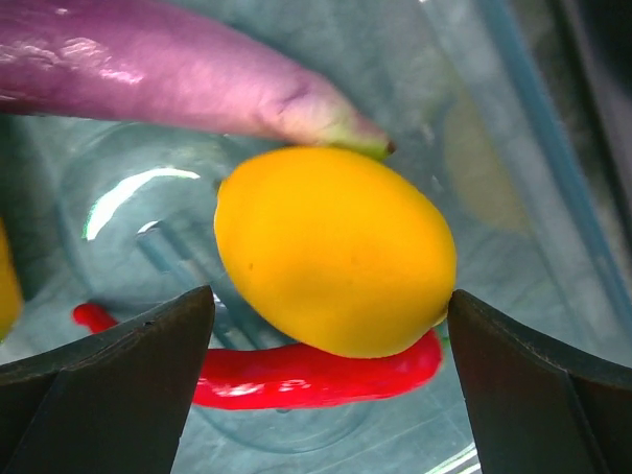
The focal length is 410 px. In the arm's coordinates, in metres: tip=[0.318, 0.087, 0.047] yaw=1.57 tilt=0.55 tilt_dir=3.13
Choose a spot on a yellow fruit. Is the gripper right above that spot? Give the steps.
Yellow fruit: pixel (340, 253)
Where the gripper would land: (327, 299)
Gap right in the image ~ 0.004 m
Gap up in the image ~ 0.024 m
Image right, in the arm's axes = (cos(yaw), sin(yaw)) = (cos(1.57), sin(1.57)) = (0.001, 1.000)
Image up, in the arm's axes = (-sin(yaw), cos(yaw)) = (-1.000, 0.001)
Move = gap right * image right + gap up * image up = 0.004 * (0.001, 1.000) + 0.024 * (-1.000, 0.001) = (-0.024, 0.004) m
New position = tip + move = (0.318, 0.087) + (-0.024, 0.004) = (0.294, 0.091) m
Length of the move = sqrt((-0.024)**2 + 0.004**2) = 0.024 m
Lined up (within 0.02 m)? 0.024 >= 0.02, so no
